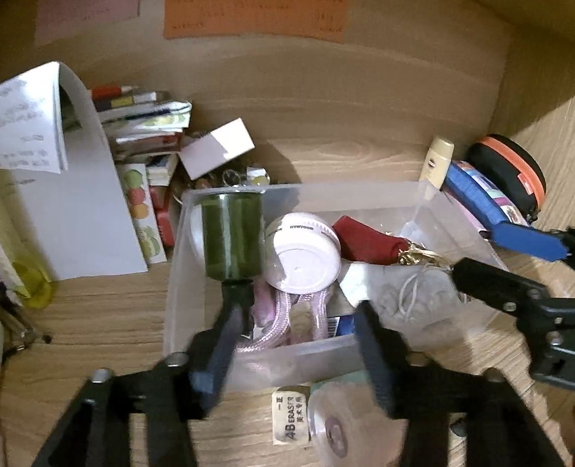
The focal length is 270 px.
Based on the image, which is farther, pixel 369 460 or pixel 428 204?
pixel 428 204

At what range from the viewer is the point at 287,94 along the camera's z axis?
11.66 inches

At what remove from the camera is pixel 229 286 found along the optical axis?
16.8 centimetres

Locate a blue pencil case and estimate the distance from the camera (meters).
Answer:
(479, 200), 0.308 meters

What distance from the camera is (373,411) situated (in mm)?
110

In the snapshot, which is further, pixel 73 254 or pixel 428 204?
pixel 428 204

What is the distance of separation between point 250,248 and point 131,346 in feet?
0.463

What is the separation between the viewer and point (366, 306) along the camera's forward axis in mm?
105

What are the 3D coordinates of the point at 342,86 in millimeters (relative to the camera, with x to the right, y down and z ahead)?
(67, -185, 301)

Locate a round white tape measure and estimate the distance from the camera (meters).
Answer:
[302, 253], 0.185 meters

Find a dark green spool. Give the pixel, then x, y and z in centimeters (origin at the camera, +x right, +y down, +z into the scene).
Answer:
[232,235], at (-3.3, 0.1, 16.0)

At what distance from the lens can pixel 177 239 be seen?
185 millimetres

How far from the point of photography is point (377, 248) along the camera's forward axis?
20.7 centimetres

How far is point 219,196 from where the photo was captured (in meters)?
0.158

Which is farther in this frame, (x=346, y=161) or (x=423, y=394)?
(x=346, y=161)

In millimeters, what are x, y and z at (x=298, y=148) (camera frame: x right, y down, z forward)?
(13, -112, 344)

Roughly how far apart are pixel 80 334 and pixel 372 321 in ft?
0.815

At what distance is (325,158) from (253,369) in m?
0.296

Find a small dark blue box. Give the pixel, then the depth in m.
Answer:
(344, 326), 0.200 m

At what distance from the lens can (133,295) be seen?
0.748ft

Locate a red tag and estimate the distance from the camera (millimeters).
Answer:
(364,240), 205 millimeters

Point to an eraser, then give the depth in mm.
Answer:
(291, 416), 152 mm

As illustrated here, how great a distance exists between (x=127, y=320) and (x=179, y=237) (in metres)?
0.103
